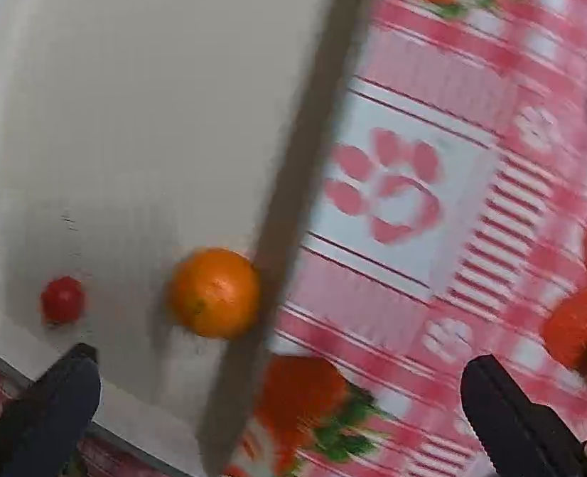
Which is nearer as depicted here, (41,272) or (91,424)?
(91,424)

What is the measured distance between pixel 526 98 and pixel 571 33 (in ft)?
0.136

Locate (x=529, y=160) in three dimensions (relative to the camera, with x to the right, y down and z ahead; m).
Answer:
(0.097, -0.032, 0.160)

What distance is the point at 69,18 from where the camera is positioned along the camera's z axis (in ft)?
0.655

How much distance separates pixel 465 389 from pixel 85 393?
0.099 meters

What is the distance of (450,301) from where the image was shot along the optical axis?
17.2cm

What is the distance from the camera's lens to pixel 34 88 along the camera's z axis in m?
0.208

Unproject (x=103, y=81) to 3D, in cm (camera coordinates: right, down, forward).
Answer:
(-9.6, -7.9, 19.7)

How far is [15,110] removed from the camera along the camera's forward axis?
0.699 ft

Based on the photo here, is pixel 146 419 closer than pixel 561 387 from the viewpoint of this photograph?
No

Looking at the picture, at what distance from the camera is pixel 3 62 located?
0.684ft

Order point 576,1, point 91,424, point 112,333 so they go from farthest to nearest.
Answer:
point 112,333
point 91,424
point 576,1

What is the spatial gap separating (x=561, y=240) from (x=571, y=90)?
64 mm

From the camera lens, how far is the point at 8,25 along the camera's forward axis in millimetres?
199

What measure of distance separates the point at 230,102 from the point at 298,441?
0.158 m

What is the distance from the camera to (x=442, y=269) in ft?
0.563

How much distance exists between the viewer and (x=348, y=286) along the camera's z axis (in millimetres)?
182

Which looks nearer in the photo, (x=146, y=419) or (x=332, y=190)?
(x=332, y=190)

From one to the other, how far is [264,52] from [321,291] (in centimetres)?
10.6

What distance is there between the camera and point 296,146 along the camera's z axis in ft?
0.586

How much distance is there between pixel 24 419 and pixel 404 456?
6.49 inches

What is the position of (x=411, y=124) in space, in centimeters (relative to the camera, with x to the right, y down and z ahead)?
(4.8, -4.6, 17.1)

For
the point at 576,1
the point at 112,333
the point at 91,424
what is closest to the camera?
the point at 576,1
